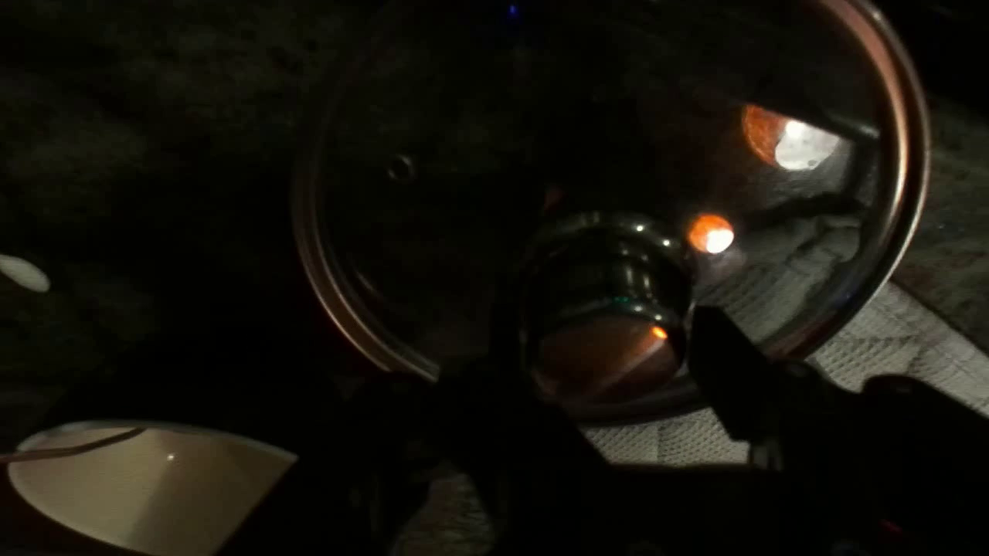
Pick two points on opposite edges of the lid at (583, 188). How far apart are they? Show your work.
Physical size ≈ 19.0 cm
Endpoints: (296, 188), (923, 188)
Size in the image = 923 - 296 = 627 px
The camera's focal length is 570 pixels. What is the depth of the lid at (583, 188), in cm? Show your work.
Depth = focal length · physical size / size in the image = 570 · 19.0 / 627 = 17.3 cm
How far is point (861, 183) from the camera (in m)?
0.172
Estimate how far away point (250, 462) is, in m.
0.255
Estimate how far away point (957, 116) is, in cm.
17.7
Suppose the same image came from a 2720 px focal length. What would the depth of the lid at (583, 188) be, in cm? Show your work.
Depth = focal length · physical size / size in the image = 2720 · 19.0 / 627 = 82.4 cm
